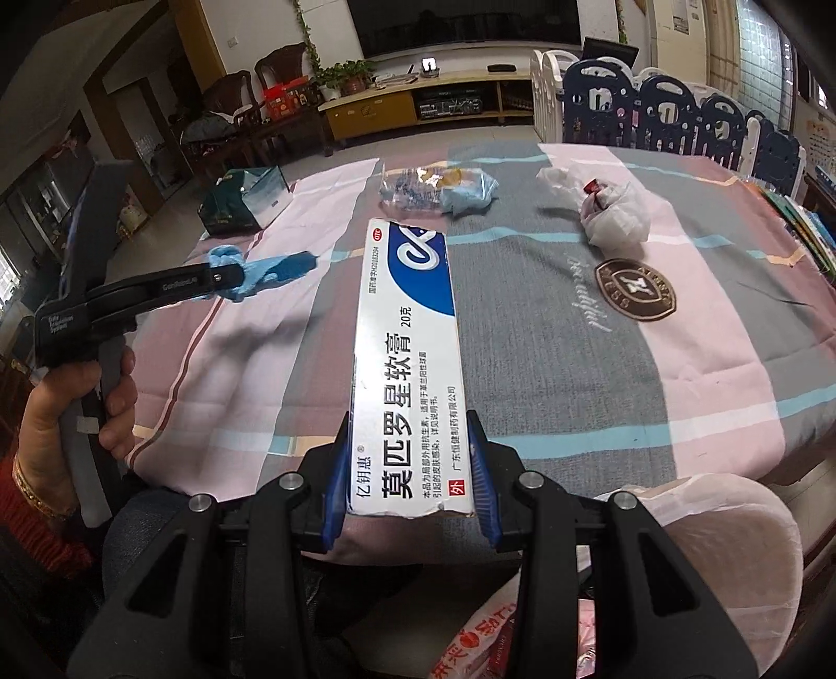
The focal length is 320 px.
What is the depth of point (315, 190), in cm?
46.9
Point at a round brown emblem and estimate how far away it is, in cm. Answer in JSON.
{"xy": [631, 286], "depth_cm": 23.0}
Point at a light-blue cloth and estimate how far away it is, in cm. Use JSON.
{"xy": [262, 274], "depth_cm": 23.0}
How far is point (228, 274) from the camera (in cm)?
21.6
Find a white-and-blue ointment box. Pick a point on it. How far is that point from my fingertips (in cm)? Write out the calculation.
Where the fingertips would meet: at (416, 427), depth: about 12.9 cm
White-and-blue ointment box: at (410, 460), depth: about 9.5 cm
Ahead = object depth - fingertip depth = 9.5 - 12.9 = -3.4 cm
Right of the fingertips: about -0.2 cm
Down from the fingertips: about 0.1 cm
Total distance = sqrt(ahead^2 + right^2 + down^2) = sqrt((-3.4)^2 + (-0.2)^2 + 0.1^2) = 3.4 cm
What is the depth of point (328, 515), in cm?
6.7
